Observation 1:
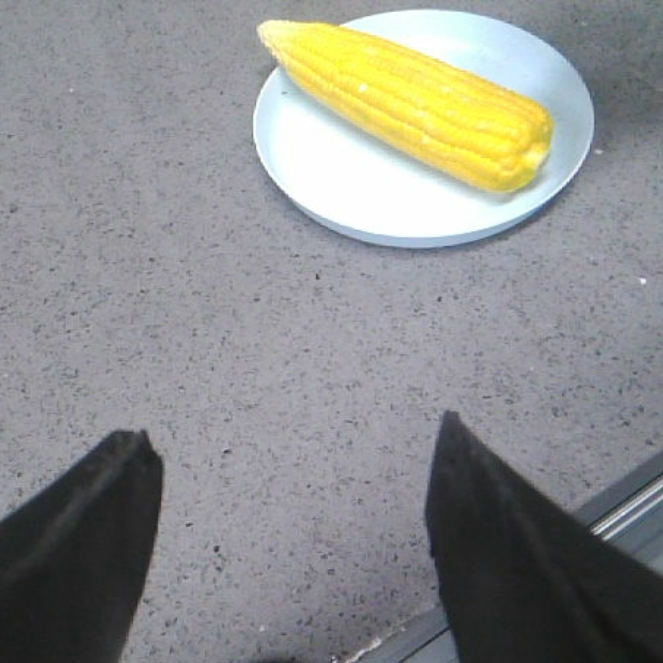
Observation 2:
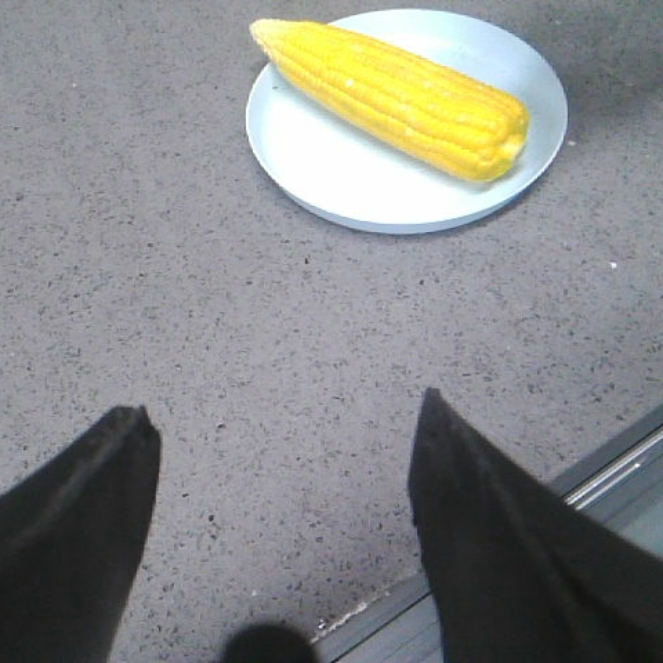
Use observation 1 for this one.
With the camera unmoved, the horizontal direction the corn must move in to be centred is left.
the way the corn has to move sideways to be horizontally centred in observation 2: left.
